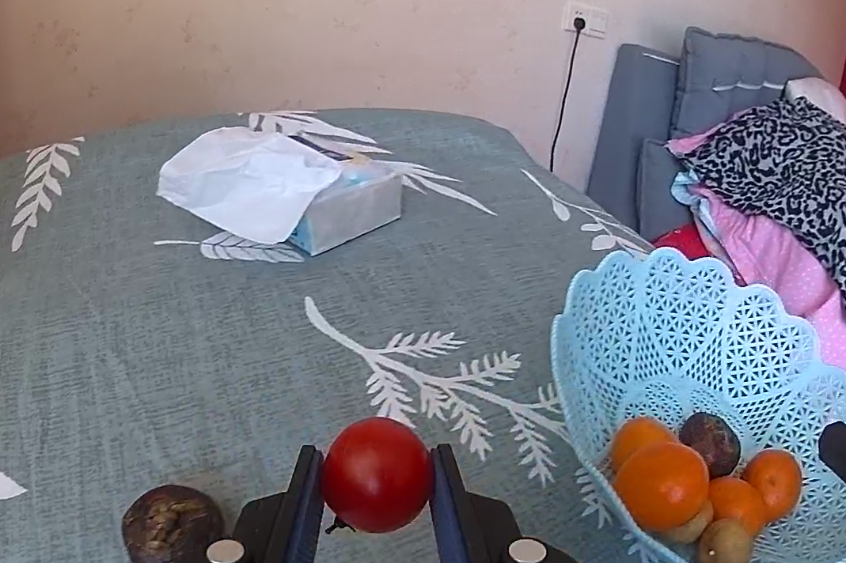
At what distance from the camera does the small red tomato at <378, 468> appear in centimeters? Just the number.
10.6
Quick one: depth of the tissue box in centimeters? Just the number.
33.1
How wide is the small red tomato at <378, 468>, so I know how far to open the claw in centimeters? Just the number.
2.6
